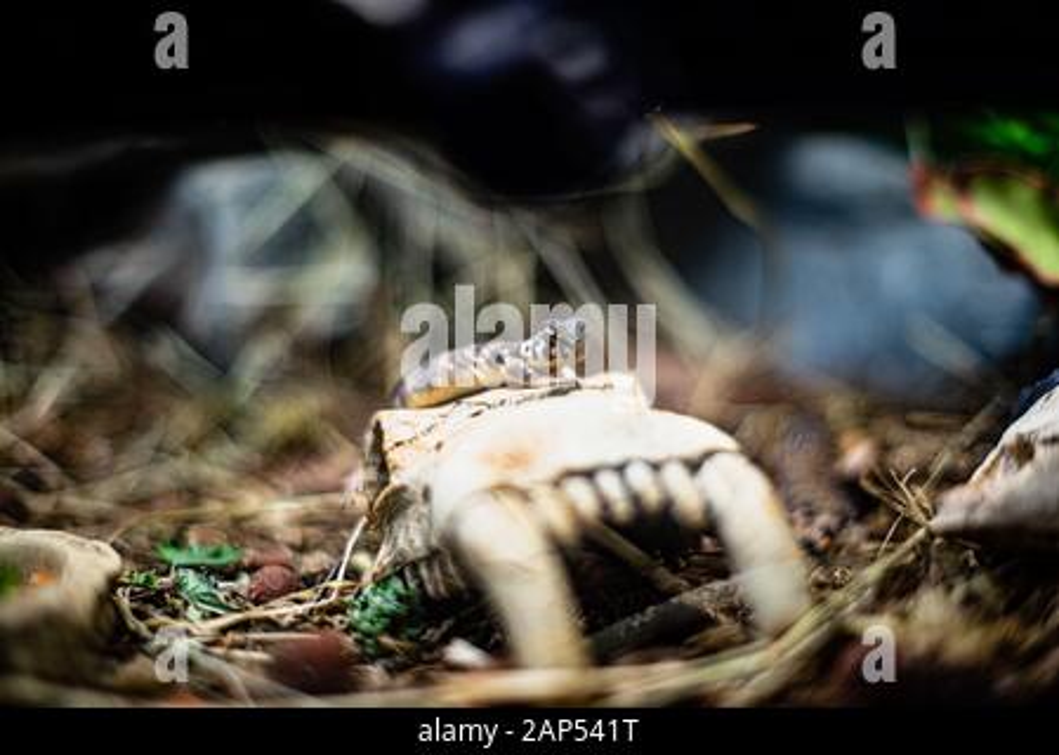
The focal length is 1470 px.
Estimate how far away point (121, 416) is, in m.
0.416
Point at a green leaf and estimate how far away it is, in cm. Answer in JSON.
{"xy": [199, 555], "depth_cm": 41.1}
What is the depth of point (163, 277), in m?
0.418
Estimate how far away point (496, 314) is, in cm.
42.0
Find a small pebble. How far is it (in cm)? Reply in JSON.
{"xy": [314, 664], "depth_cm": 39.3}
